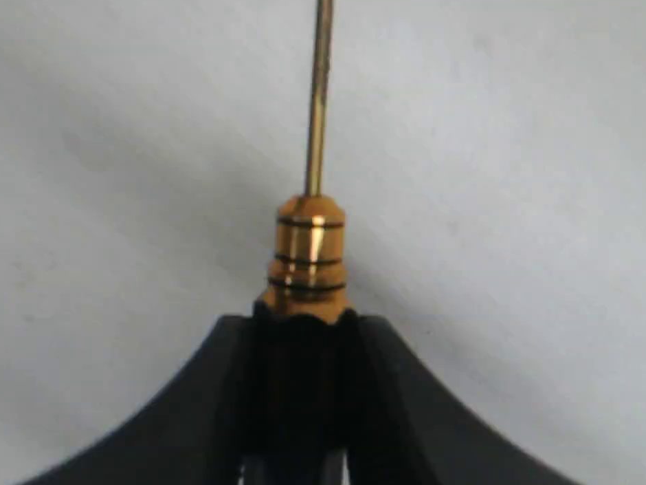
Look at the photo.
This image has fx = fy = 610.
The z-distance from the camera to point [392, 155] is 140 millimetres.
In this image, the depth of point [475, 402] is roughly 153 millimetres.
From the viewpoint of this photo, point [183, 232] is 142 millimetres away.
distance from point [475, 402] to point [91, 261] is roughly 98 millimetres
